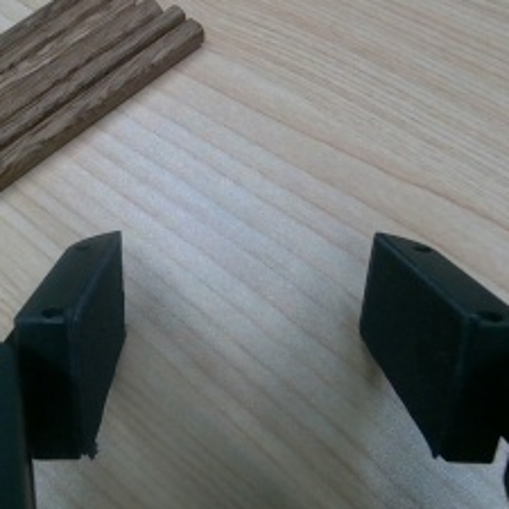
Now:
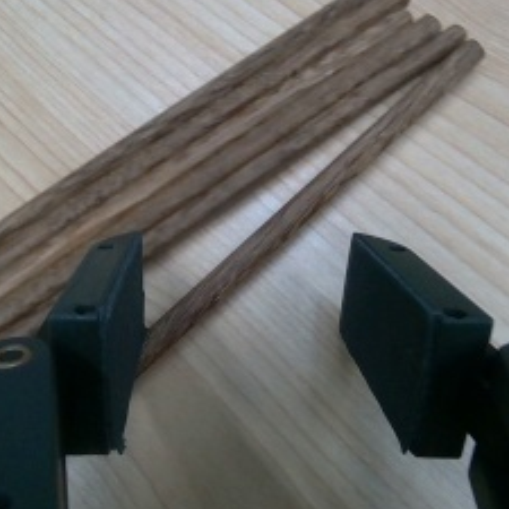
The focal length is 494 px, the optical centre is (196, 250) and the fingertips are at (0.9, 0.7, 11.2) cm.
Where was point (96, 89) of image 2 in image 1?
out of view
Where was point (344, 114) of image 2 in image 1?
[54, 99]
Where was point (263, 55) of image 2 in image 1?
out of view
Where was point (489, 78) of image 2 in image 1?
[213, 52]
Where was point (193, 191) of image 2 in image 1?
out of view
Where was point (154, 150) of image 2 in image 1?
out of view
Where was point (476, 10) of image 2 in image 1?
out of view
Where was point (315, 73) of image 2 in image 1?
[31, 64]
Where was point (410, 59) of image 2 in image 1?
[125, 42]
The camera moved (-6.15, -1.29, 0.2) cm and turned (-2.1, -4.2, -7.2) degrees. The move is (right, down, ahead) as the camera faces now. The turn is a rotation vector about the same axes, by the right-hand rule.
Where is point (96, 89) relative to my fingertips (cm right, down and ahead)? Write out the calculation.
Match in image 1: out of view, so can't triangulate
Estimated depth ≈ 14.2 cm
Right of the camera = (x - centre x) × depth / focal length = (96 - 196) × 14.2 / 494 = -2.9 cm
Down from the camera = (y - centre y) × depth / focal length = (89 - 250) × 14.2 / 494 = -4.6 cm
Offset = (right, down, depth) - fingertips = (-2.9, -4.6, 14.2) - (0.9, 0.7, 11.2) = (-3.8, -5.3, 3.0) cm
Would closing now pinch that exact spot? no
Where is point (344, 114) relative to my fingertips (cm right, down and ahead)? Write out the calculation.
Match in image 1: (54, 99)
Lens distortion: small
Without the rotation = (54, 99) rotated by (2.1, 4.2, 7.2) degrees = (112, 67)
Disparity in x = 112 - 344 = -232 px
Pixels from centre = 112 - 196 = -84 px
Depth = (focal length × move right - pixels from centre × move ahead) / disparity = (494 × (-6.15) - (-84) × 0.2) / (-232) = (-3038.1 - (-16.8)) / (-232) = -3021.3 / (-232) = 13.0 cm
Right of the camera = (x - centre x) × depth / focal length = (344 - 196) × 13.0 / 494 = 3.9 cm
Down from the camera = (y - centre y) × depth / focal length = (114 - 250) × 13.0 / 494 = -3.6 cm
Offset = (right, down, depth) - fingertips = (3.9, -3.6, 13.0) - (0.9, 0.7, 11.2) = (3.0, -4.3, 1.8) cm
Would closing now pinch that exact spot? no
